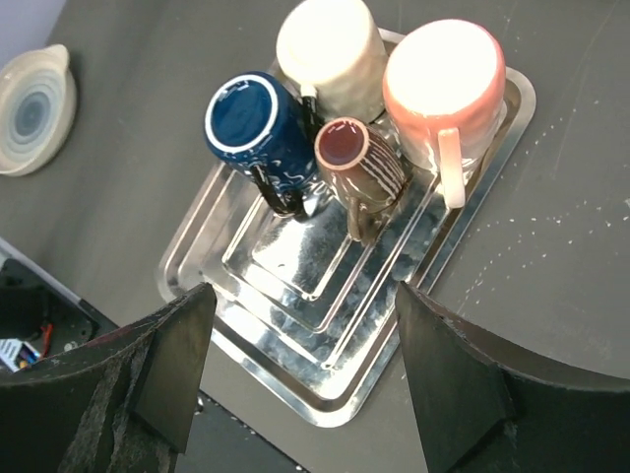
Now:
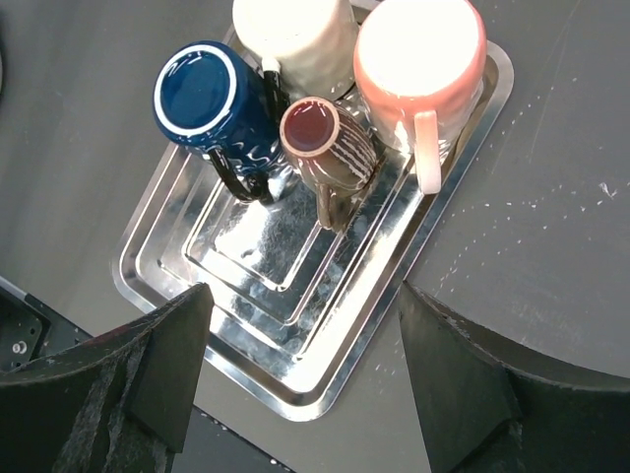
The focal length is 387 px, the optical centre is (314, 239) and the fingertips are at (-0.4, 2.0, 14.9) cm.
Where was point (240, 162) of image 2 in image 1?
[278, 179]
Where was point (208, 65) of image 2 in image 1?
[253, 92]
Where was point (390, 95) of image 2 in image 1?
[416, 115]
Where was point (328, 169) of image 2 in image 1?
[358, 184]
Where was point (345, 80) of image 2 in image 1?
[376, 105]
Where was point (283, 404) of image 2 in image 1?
[310, 410]
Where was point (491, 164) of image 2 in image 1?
[515, 181]
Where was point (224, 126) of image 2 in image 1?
[265, 145]
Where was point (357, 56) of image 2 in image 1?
[386, 81]
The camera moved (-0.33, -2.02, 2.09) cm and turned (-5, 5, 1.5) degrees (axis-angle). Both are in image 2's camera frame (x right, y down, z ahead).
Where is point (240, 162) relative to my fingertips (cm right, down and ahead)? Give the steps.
Match in image 1: (278, 179)
Lens distortion: small
With the camera's turn undone = (278, 179) rotated by (5, -5, -1.5) degrees = (241, 144)
Disparity in y = 144 − 162 = -18 px
Pixels from centre = 144 − 239 = -95 px
Depth = (focal length × move down − pixels from centre × move ahead) ÷ disparity = (387 × (-2.02) − (-95) × 2.09) ÷ (-18) = (-781.74 − (-198.55)) ÷ (-18) = -583.19 ÷ (-18) = 32.4 cm
Right of the camera = (x − centre x) × depth ÷ focal length = (240 − 314) × 32.4 ÷ 387 = -6.2 cm
Down from the camera = (y − centre y) × depth ÷ focal length = (162 − 239) × 32.4 ÷ 387 = -6.4 cm
Offset = (right, down, depth) − fingertips = (-6.2, -6.4, 32.4) − (-0.4, 2.0, 14.9) = (-5.8, -8.4, 17.5) cm
Between the fingers? no
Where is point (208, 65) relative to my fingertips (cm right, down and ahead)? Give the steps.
Match in image 1: (253, 92)
Lens distortion: small
With the camera's turn undone = (253, 92) rotated by (5, -5, -1.5) degrees = (210, 51)
Disparity in y = 51 − 65 = -14 px
Pixels from centre = 51 − 239 = -188 px
Depth = (focal length × move down − pixels from centre × move ahead) ÷ disparity = (387 × (-2.02) − (-188) × 2.09) ÷ (-14) = (-781.74 − (-392.92)) ÷ (-14) = -388.82 ÷ (-14) = 27.8 cm
Right of the camera = (x − centre x) × depth ÷ focal length = (208 − 314) × 27.8 ÷ 387 = -7.6 cm
Down from the camera = (y − centre y) × depth ÷ focal length = (65 − 239) × 27.8 ÷ 387 = -12.5 cm
Offset = (right, down, depth) − fingertips = (-7.6, -12.5, 27.8) − (-0.4, 2.0, 14.9) = (-7.2, -14.5, 12.9) cm
Between the fingers? no
